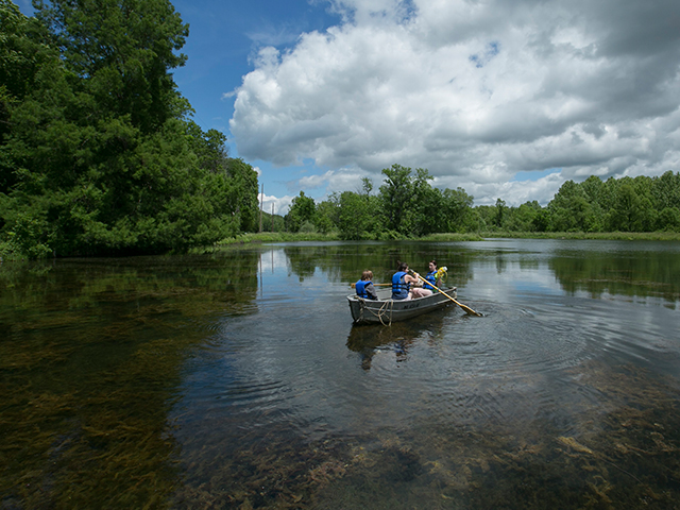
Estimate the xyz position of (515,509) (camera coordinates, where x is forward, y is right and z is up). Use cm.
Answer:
(390, 173, -251)

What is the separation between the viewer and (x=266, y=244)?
63.9 meters

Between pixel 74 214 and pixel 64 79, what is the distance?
33.6ft

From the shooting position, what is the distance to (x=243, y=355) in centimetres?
825

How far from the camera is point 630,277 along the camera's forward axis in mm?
20939

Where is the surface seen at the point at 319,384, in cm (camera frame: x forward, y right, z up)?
(679, -36, -224)

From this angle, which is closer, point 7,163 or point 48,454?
point 48,454

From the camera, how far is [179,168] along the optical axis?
32.3 meters

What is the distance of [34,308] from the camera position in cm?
1232

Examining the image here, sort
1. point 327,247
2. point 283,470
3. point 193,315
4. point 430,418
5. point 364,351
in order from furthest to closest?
1. point 327,247
2. point 193,315
3. point 364,351
4. point 430,418
5. point 283,470

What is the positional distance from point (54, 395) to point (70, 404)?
0.53 metres

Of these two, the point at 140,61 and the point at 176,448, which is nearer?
the point at 176,448

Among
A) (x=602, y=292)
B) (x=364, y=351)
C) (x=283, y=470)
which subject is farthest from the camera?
(x=602, y=292)

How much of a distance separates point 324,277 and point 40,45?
2949cm

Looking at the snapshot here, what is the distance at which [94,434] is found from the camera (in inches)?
198

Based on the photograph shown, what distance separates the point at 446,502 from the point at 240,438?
2.58m

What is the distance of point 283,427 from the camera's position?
5.31 meters

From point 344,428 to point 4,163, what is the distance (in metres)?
36.1

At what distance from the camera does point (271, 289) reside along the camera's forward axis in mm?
16984

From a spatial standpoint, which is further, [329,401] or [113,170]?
[113,170]

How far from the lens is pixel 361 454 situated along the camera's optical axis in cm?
472

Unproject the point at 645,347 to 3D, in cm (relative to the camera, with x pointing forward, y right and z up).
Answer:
(889, 681, -208)

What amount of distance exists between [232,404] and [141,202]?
31.3m
